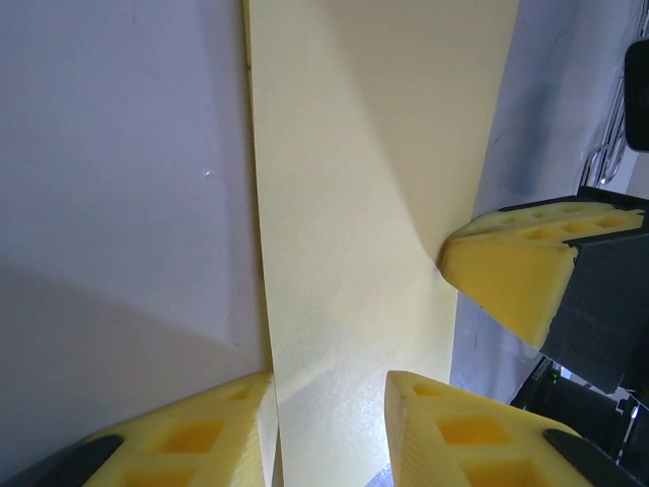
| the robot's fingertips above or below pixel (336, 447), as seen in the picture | above |
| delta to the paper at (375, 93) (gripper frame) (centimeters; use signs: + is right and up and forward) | (1.0, 6.3, 2.7) |
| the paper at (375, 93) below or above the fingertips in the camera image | above |
